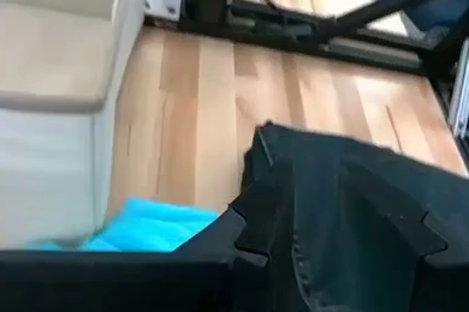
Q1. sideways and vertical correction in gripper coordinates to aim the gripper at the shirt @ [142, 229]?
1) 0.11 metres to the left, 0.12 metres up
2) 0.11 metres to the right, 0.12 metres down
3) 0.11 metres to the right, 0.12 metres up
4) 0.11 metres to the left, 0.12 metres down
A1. 4

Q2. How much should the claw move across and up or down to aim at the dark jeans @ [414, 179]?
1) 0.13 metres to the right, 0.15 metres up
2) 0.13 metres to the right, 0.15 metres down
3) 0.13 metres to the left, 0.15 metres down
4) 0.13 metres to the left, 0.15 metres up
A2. 2

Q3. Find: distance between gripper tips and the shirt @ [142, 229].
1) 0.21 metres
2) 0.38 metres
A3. 1

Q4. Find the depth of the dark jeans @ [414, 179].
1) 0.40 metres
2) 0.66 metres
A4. 1

